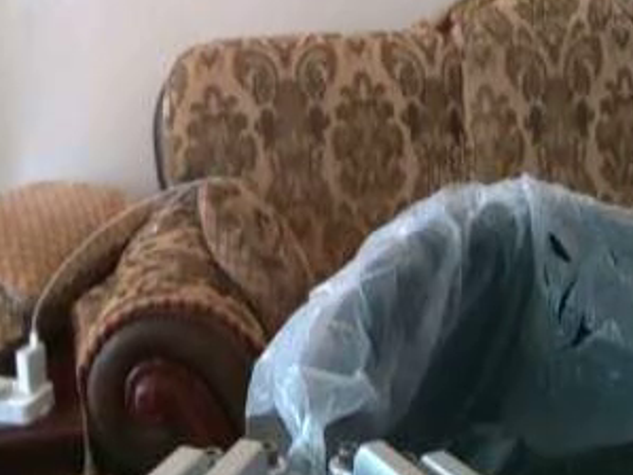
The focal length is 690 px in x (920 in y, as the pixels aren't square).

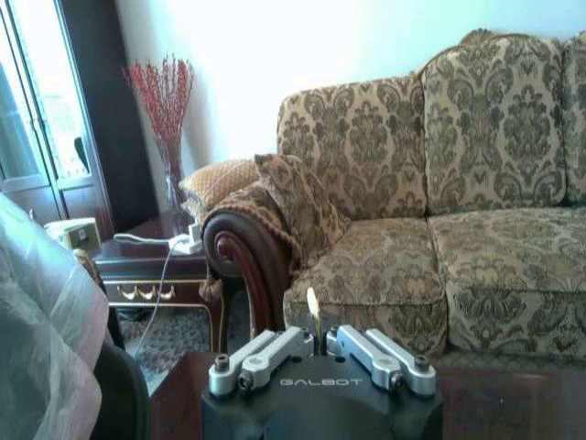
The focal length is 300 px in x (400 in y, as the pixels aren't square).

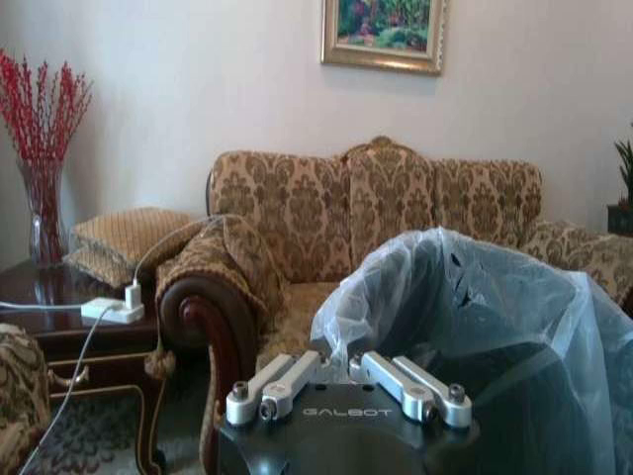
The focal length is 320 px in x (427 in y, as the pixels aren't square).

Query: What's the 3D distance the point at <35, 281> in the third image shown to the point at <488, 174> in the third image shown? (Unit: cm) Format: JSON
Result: {"result_cm": 247}
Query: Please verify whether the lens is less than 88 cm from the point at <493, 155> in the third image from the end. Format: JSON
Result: {"result": false}
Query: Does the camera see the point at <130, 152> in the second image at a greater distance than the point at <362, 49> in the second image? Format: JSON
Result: {"result": true}
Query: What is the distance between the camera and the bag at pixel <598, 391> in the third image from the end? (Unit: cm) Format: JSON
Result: {"result_cm": 29}
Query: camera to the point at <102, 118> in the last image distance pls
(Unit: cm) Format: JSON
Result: {"result_cm": 177}
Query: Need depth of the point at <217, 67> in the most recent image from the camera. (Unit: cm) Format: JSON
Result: {"result_cm": 187}
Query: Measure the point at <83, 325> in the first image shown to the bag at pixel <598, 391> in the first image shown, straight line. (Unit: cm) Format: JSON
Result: {"result_cm": 104}
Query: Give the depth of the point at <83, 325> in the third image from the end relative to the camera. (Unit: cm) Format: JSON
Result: {"result_cm": 118}
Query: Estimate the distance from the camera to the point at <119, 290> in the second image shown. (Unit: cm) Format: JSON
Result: {"result_cm": 146}
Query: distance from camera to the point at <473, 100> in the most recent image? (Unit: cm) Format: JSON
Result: {"result_cm": 225}
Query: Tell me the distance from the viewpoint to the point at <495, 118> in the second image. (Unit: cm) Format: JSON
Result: {"result_cm": 132}
